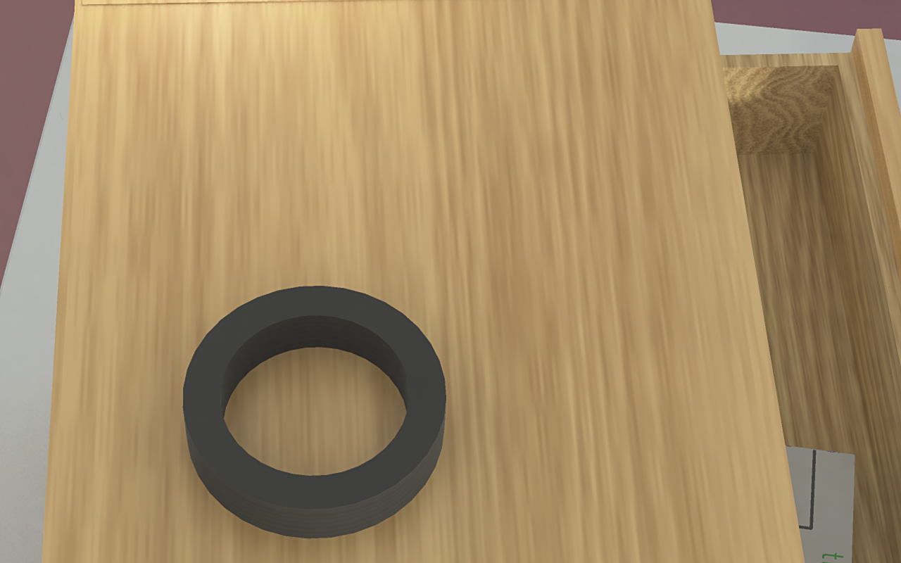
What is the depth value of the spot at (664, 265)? Around 36.9 in
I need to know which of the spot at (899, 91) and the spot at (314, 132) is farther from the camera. The spot at (899, 91)
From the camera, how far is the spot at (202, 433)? Around 33.6 in
